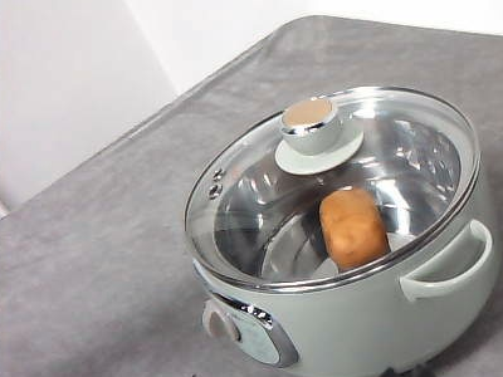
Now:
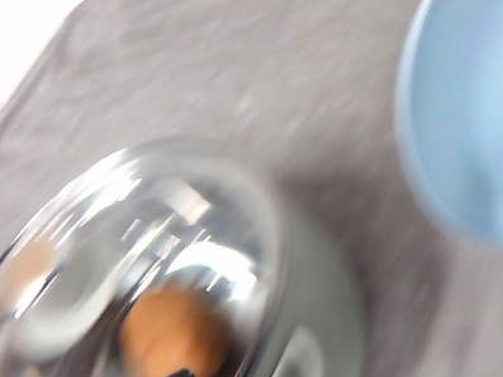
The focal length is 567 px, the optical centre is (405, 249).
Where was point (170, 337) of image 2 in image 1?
[358, 217]
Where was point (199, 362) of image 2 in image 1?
[373, 242]
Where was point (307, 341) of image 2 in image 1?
[484, 228]
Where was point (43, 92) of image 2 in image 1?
[249, 70]
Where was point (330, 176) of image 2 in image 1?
hidden
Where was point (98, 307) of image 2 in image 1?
[341, 158]
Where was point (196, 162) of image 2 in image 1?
[420, 100]
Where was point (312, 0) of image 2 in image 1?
[492, 55]
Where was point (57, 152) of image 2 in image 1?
[251, 112]
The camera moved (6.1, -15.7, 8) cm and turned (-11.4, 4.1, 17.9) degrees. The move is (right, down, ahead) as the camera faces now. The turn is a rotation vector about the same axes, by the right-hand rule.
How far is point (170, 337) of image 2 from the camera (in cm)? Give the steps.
Match in image 1: (358, 217)
Lens distortion: small
With the camera's turn undone = (358, 217) rotated by (11.4, -4.1, -17.9) degrees = (290, 125)
Parallax in y = 125 - 337 = -212 px
Pixels from centre = 125 - 249 = -124 px
Depth = (focal length * move down - pixels from centre * move ahead) / parallax = (567 * (-15.7) - (-124) * 8) / (-212) = (-8901.9 - (-992)) / (-212) = -7909.9 / (-212) = 37.3 cm
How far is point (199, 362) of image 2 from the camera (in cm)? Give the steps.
Match in image 1: (373, 242)
Lens distortion: small
With the camera's turn undone = (373, 242) rotated by (11.4, -4.1, -17.9) degrees = (313, 146)
Parallax in y = 146 - 362 = -216 px
Pixels from centre = 146 - 249 = -103 px
Depth = (focal length * move down - pixels from centre * move ahead) / parallax = (567 * (-15.7) - (-103) * 8) / (-216) = (-8901.9 - (-824)) / (-216) = -8077.9 / (-216) = 37.4 cm
